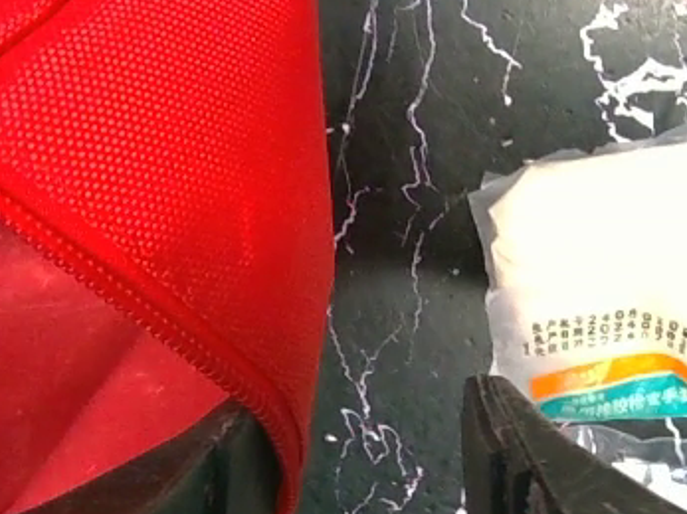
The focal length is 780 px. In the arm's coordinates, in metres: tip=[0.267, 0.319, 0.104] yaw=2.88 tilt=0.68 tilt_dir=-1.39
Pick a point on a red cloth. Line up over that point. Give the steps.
Red cloth: at (54, 186)
Where the gripper would land: (474, 284)
Gap right in the image ≈ -0.027 m
Gap up in the image ≈ 0.043 m
Image right, in the arm's axes = (cos(yaw), sin(yaw)) = (cos(2.88), sin(2.88)) = (-0.966, 0.259)
Image up, in the arm's axes = (-sin(yaw), cos(yaw)) = (-0.259, -0.966)
Move = gap right · image right + gap up · image up = -0.027 · (-0.966, 0.259) + 0.043 · (-0.259, -0.966) = (0.015, -0.049) m
New position = tip + move = (0.267, 0.319) + (0.015, -0.049) = (0.282, 0.270) m
Distance to move = √(0.015² + (-0.049)²) = 0.051 m
Lined up to begin with (within 0.02 m)? 0.051 ≥ 0.02, so no
